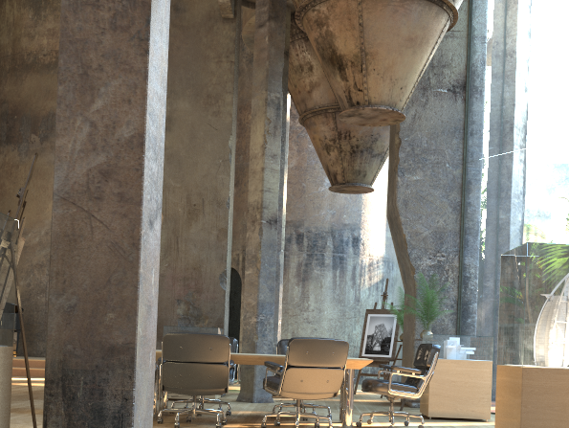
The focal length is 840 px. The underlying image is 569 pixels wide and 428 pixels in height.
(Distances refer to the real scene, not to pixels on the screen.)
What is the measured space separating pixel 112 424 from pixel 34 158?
6.58ft

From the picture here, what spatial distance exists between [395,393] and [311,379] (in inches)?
42.6

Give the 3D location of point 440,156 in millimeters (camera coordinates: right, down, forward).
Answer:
(2223, -800, 12258)

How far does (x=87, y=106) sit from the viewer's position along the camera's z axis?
5816 mm

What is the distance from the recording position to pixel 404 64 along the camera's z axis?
10.3 metres

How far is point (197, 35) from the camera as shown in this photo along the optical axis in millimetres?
13166

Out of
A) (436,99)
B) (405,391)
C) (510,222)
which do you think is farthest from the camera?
(510,222)

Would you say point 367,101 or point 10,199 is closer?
point 367,101

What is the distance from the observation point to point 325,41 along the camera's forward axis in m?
10.4

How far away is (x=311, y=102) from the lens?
49.1 feet

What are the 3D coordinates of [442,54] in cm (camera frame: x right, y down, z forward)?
(225, -225, 1249)

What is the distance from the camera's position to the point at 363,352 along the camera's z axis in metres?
14.8

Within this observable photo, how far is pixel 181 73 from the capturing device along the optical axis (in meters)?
13.1

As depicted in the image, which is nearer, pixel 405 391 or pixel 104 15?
pixel 104 15

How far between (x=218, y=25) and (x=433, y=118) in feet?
11.6

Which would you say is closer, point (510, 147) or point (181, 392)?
point (181, 392)

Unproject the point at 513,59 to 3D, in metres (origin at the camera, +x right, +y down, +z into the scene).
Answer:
(7.35, -4.87, 28.10)

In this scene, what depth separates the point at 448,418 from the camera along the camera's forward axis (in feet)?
32.7

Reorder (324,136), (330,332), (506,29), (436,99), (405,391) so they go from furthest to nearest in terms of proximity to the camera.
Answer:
(506,29)
(330,332)
(324,136)
(436,99)
(405,391)

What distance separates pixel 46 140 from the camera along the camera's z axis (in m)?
19.7

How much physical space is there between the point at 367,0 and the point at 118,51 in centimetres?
480

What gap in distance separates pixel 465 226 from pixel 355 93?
16.3m

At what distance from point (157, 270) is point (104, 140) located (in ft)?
3.49
